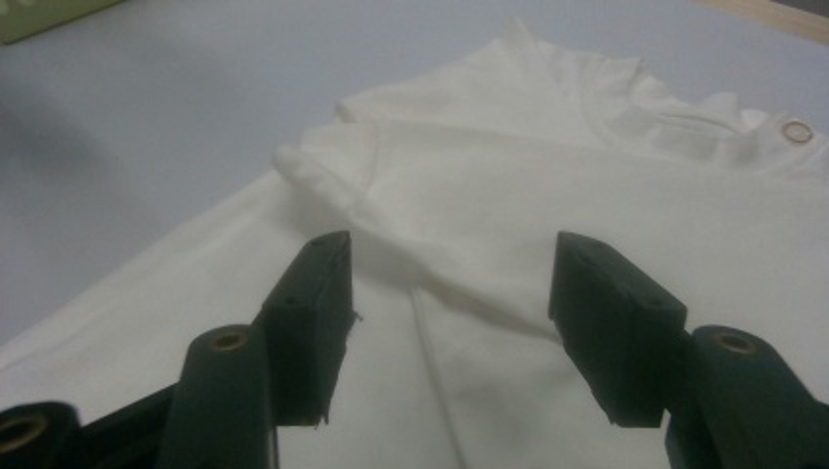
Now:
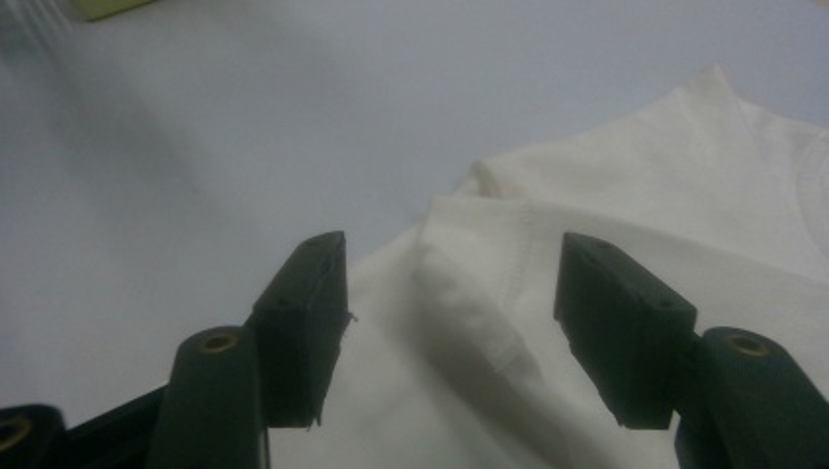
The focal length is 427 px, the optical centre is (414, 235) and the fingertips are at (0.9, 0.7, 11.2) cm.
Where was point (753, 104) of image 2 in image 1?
[549, 43]
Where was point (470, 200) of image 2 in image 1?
[332, 127]
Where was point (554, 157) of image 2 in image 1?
[398, 92]
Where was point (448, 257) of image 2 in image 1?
[315, 163]
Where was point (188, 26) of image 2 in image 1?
[98, 41]
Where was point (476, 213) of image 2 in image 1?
[337, 135]
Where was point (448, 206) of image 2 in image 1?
[316, 133]
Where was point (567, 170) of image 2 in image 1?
[408, 100]
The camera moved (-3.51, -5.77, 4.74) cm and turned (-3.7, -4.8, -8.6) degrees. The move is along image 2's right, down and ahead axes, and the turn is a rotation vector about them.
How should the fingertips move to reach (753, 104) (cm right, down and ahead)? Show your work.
Same point in image 1: (549, 43)
Lens distortion: small
Without the rotation = (549, 43) rotated by (3.7, 4.8, 8.6) degrees = (626, 29)
Parallax in x = 626 - 753 = -127 px
Pixels from centre = 626 - 414 = 212 px
Depth = (focal length · move right - pixels from centre · move ahead) / parallax = (427 · (-3.51) - 212 · 4.74) / (-127) = (-1498.77 - 1004.88) / (-127) = -2503.65 / (-127) = 19.7 cm
Right of the camera ≈ 15.9 cm
Down from the camera ≈ -6.1 cm
Offset = (right, down, depth) - fingertips = (15.9, -6.1, 19.7) - (0.9, 0.7, 11.2) = (15.0, -6.8, 8.5) cm
Is that point where the fingertips would close? no
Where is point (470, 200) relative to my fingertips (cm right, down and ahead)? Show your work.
Same point in image 1: (332, 127)
Lens distortion: small
Without the rotation = (332, 127) rotated by (3.7, 4.8, 8.6) degrees = (386, 90)
Parallax in y = 90 - 200 = -110 px
Pixels from centre = 90 - 235 = -145 px
Depth = (focal length · move down - pixels from centre · move ahead) / parallax = (427 · (-5.77) - (-145) · 4.74) / (-110) = (-2463.79 - (-687.3)) / (-110) = -1776.49 / (-110) = 16.1 cm
Right of the camera = (x - centre x) · depth / focal length = (470 - 414) · 16.1 / 427 = 2.1 cm
Down from the camera = (y - centre y) · depth / focal length = (200 - 235) · 16.1 / 427 = -1.3 cm
Offset = (right, down, depth) - fingertips = (2.1, -1.3, 16.1) - (0.9, 0.7, 11.2) = (1.2, -2.0, 4.9) cm
Is that point where the fingertips would close? no
